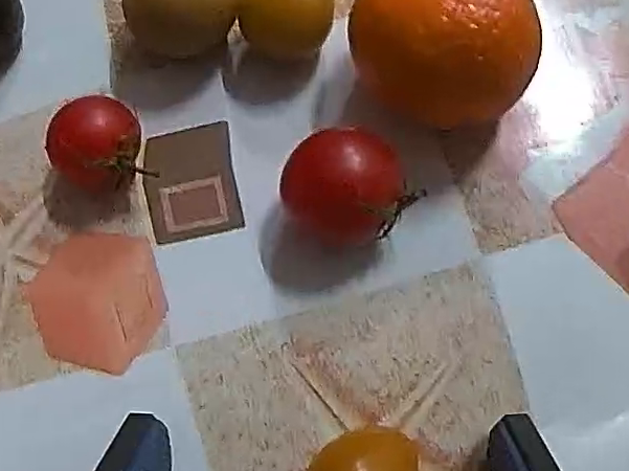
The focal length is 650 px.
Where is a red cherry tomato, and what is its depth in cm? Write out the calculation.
Position in the image: (341, 179)
Endpoints: (298, 144), (394, 225)
Span in the image = √((394 − 298)² + (225 − 144)²) = 126 px
Physical span ≈ 2.3 cm
Depth = focal length × physical span / span in the image = 650 × 2.3 / 126 = 11.9 cm
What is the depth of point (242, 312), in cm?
13.1
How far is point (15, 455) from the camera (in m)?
0.12
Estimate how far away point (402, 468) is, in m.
0.11
